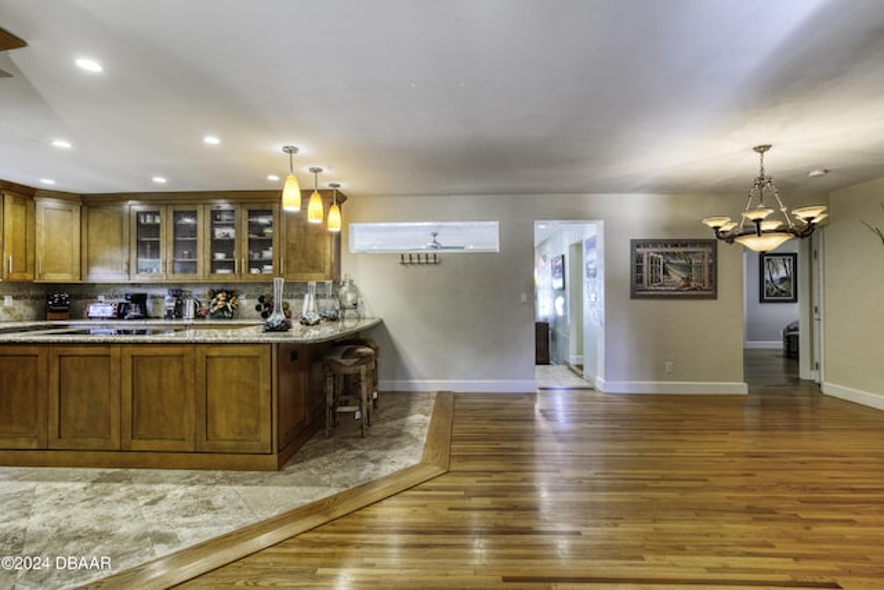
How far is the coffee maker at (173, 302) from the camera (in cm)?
482.8
